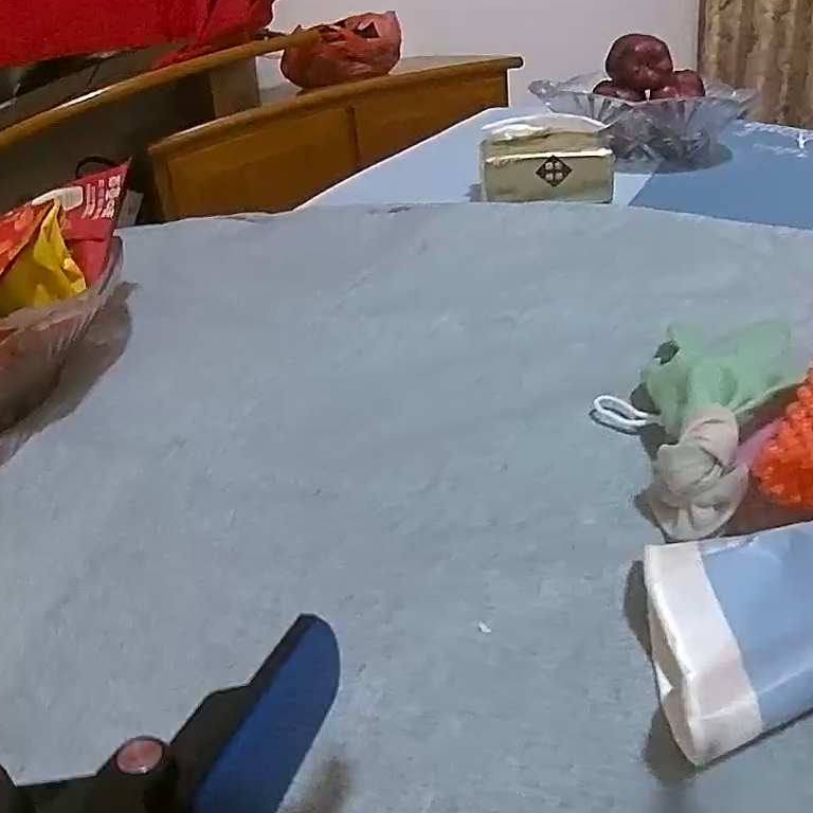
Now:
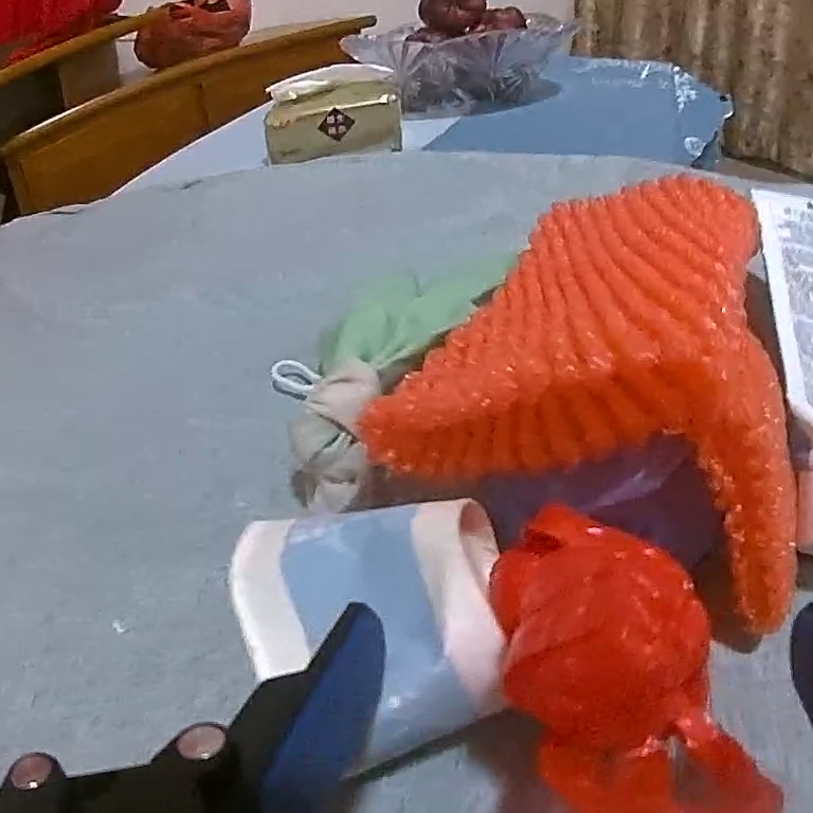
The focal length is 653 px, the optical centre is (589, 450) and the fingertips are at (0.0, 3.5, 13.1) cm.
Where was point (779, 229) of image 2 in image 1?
out of view
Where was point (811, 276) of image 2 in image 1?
out of view
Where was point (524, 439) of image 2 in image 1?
out of view
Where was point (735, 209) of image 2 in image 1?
out of view
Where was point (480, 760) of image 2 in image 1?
out of view
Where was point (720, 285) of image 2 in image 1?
out of view
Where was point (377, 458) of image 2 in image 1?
[764, 490]
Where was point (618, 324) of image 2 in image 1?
out of view
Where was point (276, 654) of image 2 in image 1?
[698, 647]
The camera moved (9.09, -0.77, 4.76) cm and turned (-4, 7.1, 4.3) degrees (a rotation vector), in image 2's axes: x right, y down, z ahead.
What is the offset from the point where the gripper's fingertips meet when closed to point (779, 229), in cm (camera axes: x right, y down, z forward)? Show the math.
In image 1: out of view, so can't triangulate
Depth ≈ 21.3 cm
Right of the camera ≈ 6.7 cm
Down from the camera ≈ -7.8 cm
Offset = (right, down, depth) - fingertips = (6.7, -7.8, 21.3) - (0.0, 3.5, 13.1) = (6.7, -11.3, 8.2) cm
Would the fingertips close on that exact spot? no
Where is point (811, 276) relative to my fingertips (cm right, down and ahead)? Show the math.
In image 1: out of view, so can't triangulate
Depth ≈ 20.7 cm
Right of the camera ≈ 7.5 cm
Down from the camera ≈ -5.9 cm
Offset = (right, down, depth) - fingertips = (7.5, -5.9, 20.7) - (0.0, 3.5, 13.1) = (7.5, -9.4, 7.6) cm
Would the fingertips close on that exact spot? no
